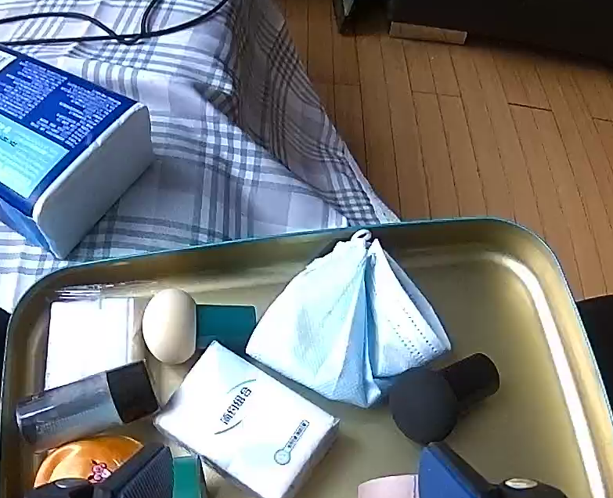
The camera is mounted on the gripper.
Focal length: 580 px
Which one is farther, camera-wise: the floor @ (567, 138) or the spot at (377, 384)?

the floor @ (567, 138)

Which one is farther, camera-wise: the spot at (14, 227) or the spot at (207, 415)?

the spot at (14, 227)

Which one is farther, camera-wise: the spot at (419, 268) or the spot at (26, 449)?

the spot at (419, 268)

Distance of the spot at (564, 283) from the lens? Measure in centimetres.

29.8 cm

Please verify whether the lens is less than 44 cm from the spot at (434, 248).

yes

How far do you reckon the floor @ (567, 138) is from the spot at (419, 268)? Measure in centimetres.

82.0 cm

